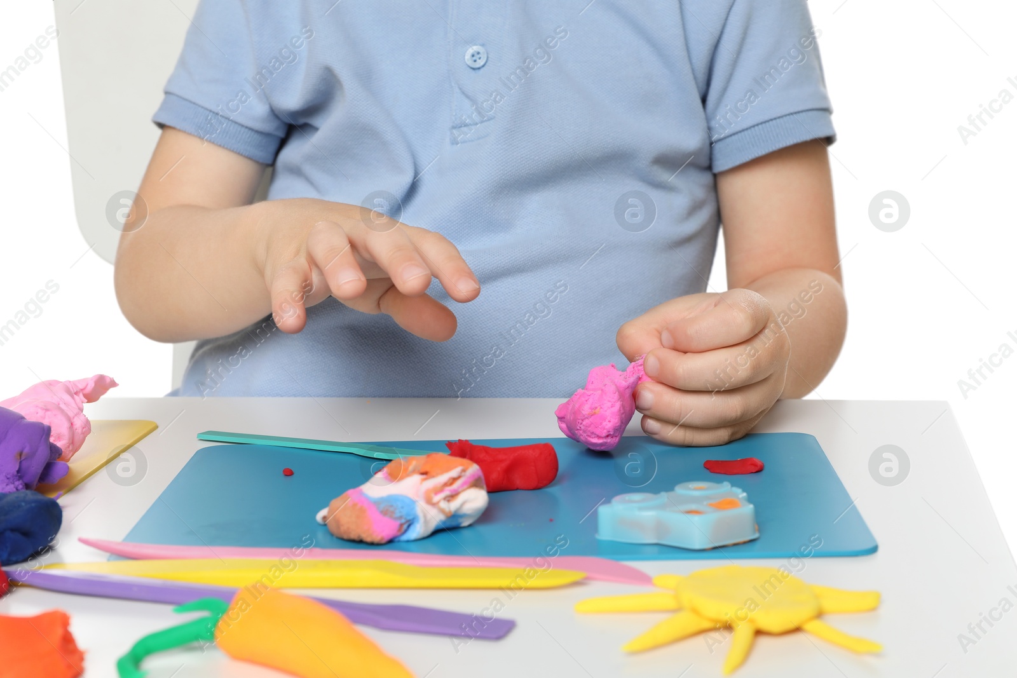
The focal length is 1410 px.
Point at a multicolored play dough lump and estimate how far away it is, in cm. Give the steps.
Location: (409, 501)
Opposite edges: (320, 522), (482, 481)
Apparent size = √((482 − 320)² + (522 − 481)²) = 167 px
True size ≈ 6.0 cm
Depth = focal length × true size ÷ apparent size = 1410 × 6.0 ÷ 167 = 50.7 cm
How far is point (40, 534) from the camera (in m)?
0.49
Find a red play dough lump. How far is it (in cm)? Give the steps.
Location: (511, 464)
Opposite edges: (445, 447), (557, 472)
Apparent size = √((557 − 445)² + (472 − 447)²) = 115 px
True size ≈ 4.5 cm
Depth = focal length × true size ÷ apparent size = 1410 × 4.5 ÷ 115 = 55.2 cm
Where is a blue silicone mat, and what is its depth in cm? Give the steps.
Location: (511, 520)
Opposite edges: (135, 525), (847, 499)
Apparent size = √((847 − 135)² + (525 − 499)²) = 712 px
True size ≈ 27.1 cm
Depth = focal length × true size ÷ apparent size = 1410 × 27.1 ÷ 712 = 53.7 cm
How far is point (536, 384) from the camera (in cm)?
73.3
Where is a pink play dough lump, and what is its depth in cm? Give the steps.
Location: (602, 406)
Opposite edges: (573, 439), (642, 357)
Apparent size = √((642 − 573)² + (439 − 357)²) = 107 px
True size ≈ 4.5 cm
Depth = focal length × true size ÷ apparent size = 1410 × 4.5 ÷ 107 = 59.3 cm
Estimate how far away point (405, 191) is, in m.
0.73
